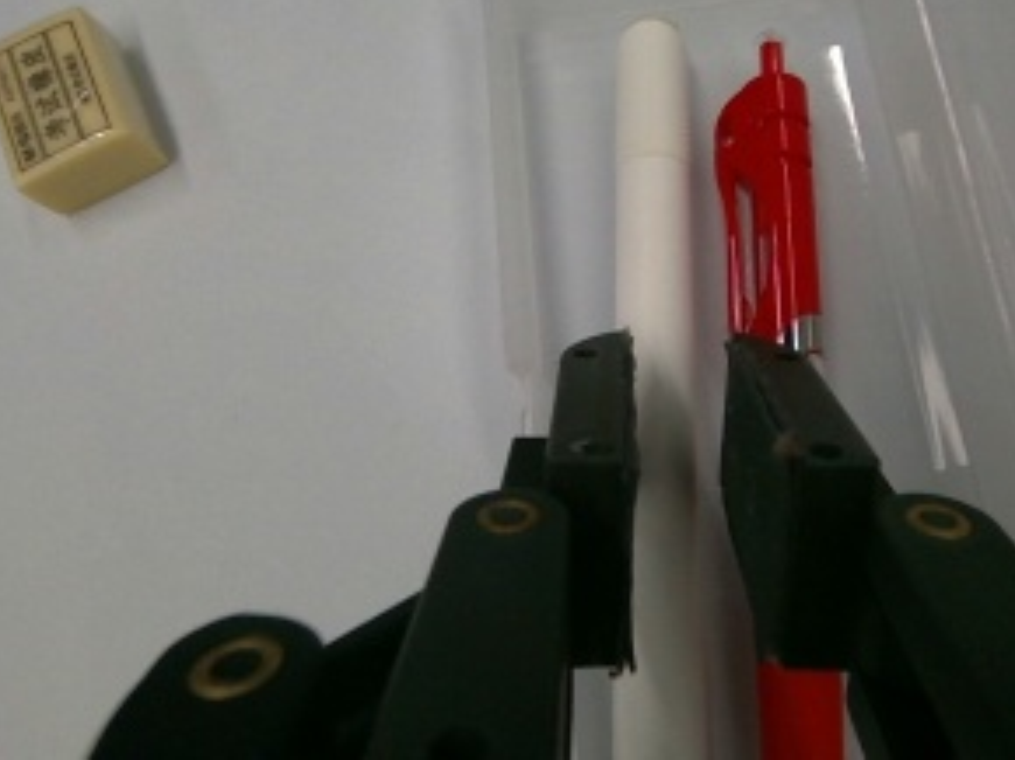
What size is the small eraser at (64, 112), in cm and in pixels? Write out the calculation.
True size: about 3.5 cm
Endpoints: (25, 32), (107, 198)
Apparent size = sqrt((107 - 25)^2 + (198 - 32)^2) = 185 px
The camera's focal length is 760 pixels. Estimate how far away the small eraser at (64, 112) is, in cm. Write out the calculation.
Depth = focal length * true size / apparent size = 760 * 3.5 / 185 = 14.4 cm
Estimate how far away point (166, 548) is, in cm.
12.6
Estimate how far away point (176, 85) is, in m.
0.153
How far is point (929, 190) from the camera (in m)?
0.133
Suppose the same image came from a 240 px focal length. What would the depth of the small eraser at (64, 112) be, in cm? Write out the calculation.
Depth = focal length * true size / apparent size = 240 * 3.5 / 185 = 4.5 cm
